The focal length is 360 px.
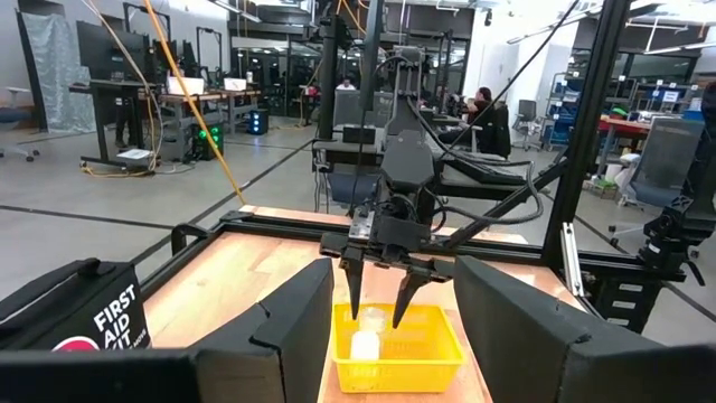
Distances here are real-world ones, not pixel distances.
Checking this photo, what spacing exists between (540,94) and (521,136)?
0.61 metres

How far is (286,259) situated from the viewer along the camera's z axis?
28.27 inches

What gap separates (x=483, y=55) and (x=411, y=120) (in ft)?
16.35

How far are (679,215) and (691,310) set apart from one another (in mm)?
2169

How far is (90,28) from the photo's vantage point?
3.46 metres

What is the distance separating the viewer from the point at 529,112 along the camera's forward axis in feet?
16.35

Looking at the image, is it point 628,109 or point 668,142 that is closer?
point 668,142

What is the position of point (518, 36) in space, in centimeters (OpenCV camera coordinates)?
(207.7, -221.9, 473.7)

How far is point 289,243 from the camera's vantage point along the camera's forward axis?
2.578 ft

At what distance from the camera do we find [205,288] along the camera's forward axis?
1.950 feet

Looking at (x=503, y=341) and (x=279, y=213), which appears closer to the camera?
(x=503, y=341)

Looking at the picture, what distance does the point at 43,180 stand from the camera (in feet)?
11.08

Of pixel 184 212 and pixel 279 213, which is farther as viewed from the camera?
pixel 184 212

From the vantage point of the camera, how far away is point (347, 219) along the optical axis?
36.10 inches

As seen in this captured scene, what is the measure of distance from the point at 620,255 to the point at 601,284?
9.8cm

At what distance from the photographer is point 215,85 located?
5.01m

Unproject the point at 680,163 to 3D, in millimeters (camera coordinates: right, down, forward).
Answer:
(2706, -346, 3032)

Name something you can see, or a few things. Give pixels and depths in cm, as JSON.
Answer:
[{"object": "white container", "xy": [366, 344], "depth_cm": 41.3}]
